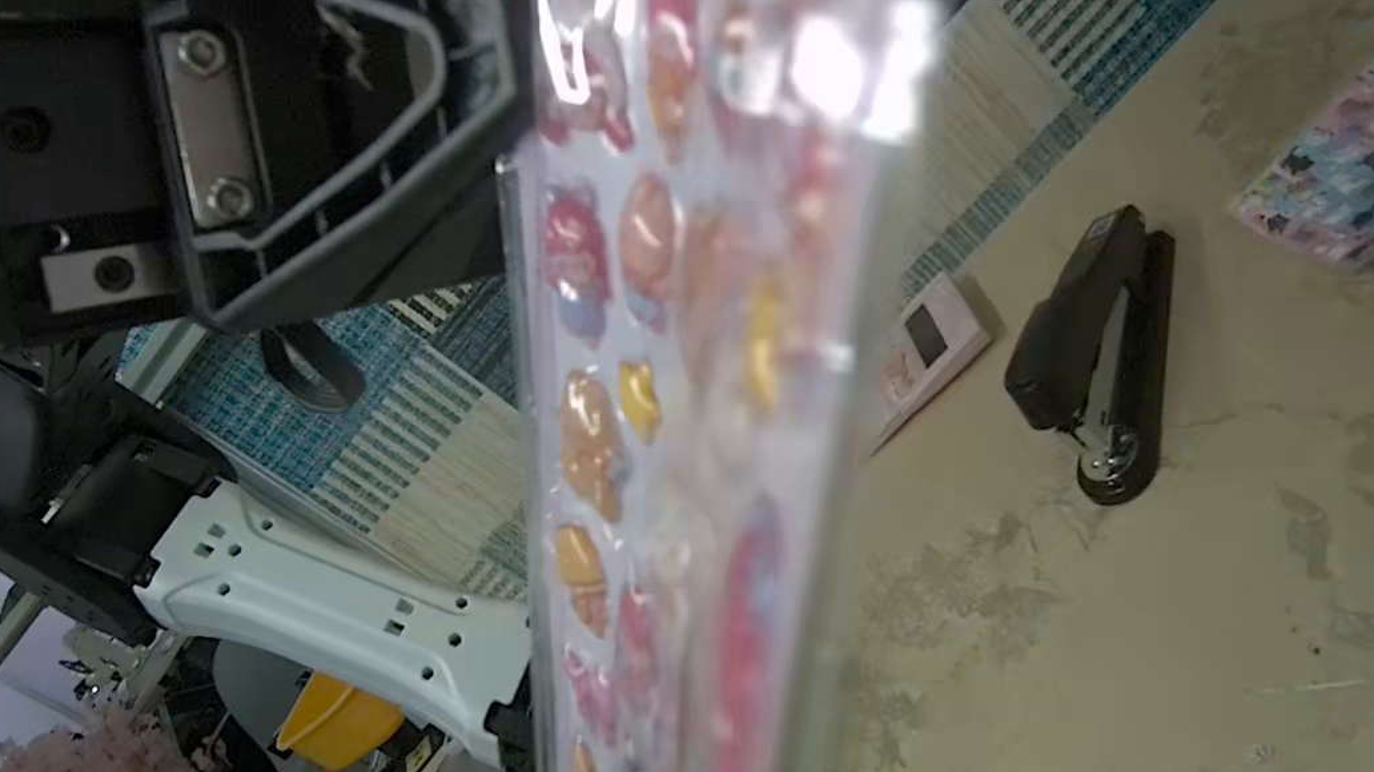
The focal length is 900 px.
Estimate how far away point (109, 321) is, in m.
0.148
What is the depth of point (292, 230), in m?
0.135
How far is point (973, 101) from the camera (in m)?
0.666
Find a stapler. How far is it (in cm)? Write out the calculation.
Position in the image: (1092, 342)
Endpoints: (1077, 481), (1097, 220)
Apparent size = sqrt((1097 - 1077)^2 + (481 - 220)^2) = 262 px
Real size ≈ 13.0 cm
Distance from the camera = focal length * real size / apparent size = 900 * 13.0 / 262 = 44.7 cm
